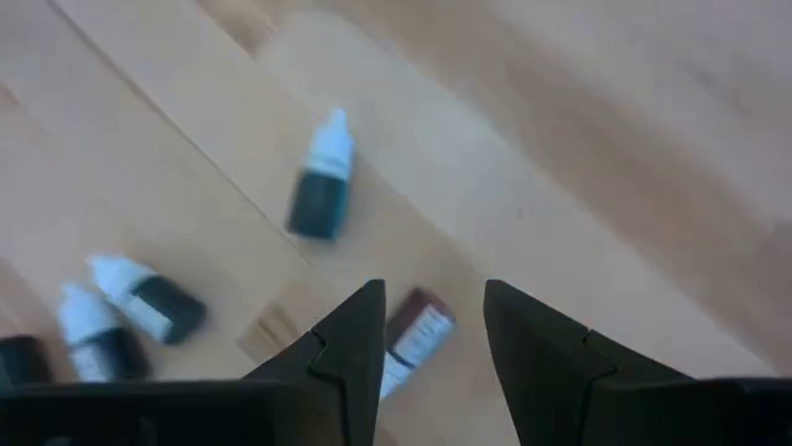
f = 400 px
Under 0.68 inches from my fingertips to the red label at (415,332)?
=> no
